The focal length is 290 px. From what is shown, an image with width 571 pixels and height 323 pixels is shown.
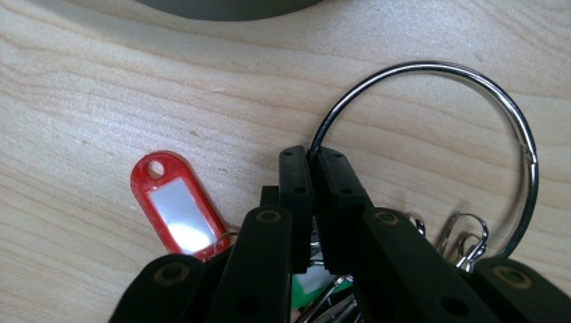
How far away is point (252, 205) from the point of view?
11.1 centimetres

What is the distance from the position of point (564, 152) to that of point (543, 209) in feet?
0.074

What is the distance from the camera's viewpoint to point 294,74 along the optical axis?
99mm

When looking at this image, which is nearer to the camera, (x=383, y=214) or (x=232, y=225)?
(x=383, y=214)

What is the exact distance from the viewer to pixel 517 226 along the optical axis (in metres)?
0.114

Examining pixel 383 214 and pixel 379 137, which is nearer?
pixel 383 214

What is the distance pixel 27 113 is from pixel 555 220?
20.0cm

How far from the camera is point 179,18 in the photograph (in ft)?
0.309

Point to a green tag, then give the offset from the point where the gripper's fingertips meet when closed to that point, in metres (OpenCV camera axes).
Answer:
(310, 281), offset (0.000, 0.034, -0.014)

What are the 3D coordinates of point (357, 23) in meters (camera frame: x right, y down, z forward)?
(0.024, -0.045, 0.095)

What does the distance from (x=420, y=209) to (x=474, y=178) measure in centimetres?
2.3

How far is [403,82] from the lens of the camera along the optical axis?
100 millimetres

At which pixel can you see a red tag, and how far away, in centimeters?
(177,205), 10.8 centimeters

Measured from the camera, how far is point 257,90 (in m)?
0.100

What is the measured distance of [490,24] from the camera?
3.77 inches

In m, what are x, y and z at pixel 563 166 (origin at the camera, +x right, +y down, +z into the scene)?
(0.104, 0.002, 0.108)

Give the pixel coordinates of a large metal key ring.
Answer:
(472, 74)

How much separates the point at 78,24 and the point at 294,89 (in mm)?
73

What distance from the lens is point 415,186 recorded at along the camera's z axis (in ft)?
0.360

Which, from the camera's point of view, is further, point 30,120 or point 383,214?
point 30,120
